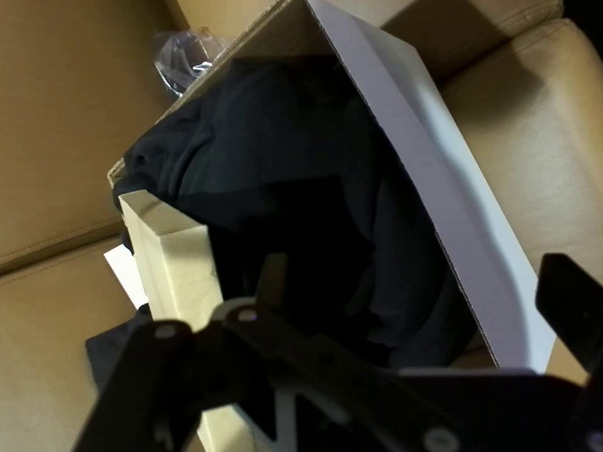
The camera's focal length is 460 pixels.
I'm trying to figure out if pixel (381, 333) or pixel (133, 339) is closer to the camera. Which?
pixel (133, 339)
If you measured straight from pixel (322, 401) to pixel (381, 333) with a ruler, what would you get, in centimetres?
about 28.4 centimetres
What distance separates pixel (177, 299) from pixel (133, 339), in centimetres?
about 15.2 centimetres
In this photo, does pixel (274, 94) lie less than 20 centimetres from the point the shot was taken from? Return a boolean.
false
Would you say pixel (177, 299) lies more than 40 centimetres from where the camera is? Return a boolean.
false
